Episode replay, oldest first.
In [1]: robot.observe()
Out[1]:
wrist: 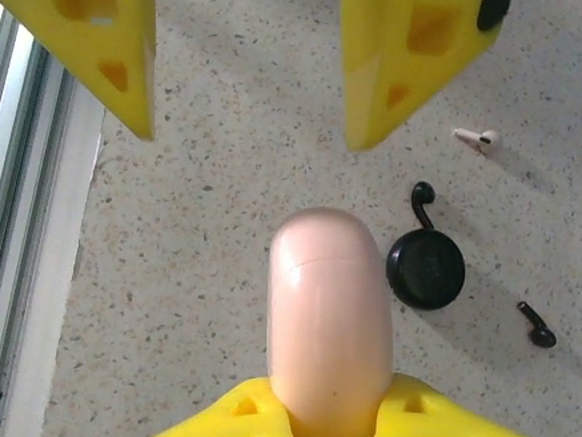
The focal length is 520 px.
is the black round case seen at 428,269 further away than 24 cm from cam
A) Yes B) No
A)
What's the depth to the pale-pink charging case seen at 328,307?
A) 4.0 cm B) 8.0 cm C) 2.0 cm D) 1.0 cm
B)
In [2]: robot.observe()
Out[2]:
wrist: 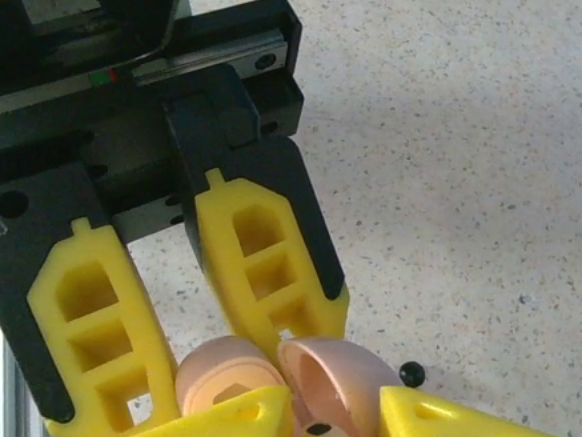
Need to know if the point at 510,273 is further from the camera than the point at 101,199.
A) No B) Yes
B)
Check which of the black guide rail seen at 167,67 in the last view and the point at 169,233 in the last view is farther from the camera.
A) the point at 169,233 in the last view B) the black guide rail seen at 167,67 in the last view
A)
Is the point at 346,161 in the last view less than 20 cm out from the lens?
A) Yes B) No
B)
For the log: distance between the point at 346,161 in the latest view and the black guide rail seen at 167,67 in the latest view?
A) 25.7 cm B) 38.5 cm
A)
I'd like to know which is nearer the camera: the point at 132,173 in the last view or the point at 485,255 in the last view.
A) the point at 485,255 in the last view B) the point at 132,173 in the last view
B)
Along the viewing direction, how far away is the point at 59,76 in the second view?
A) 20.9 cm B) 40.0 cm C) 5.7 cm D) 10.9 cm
D)
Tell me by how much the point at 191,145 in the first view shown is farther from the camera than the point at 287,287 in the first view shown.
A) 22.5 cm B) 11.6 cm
A)
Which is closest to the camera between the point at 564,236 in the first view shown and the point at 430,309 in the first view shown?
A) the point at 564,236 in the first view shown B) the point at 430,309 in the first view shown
B)
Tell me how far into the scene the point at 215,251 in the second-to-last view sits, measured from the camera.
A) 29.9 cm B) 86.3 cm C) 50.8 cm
A)
